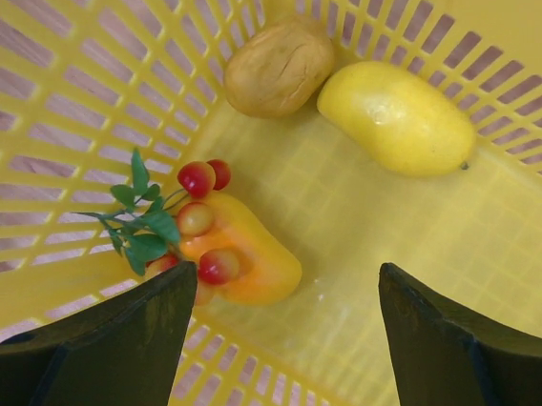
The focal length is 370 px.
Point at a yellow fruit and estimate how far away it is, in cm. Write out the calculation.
Pixel: (410, 128)
Endpoints: (342, 70), (457, 168)
Apparent span = sqrt((457 - 342)^2 + (168 - 70)^2) = 151 px
Physical span: about 11.5 cm
Depth = focal length * physical span / apparent span = 370 * 11.5 / 151 = 28.2 cm
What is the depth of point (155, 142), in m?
0.262
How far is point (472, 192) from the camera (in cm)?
32.6
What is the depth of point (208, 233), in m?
0.258
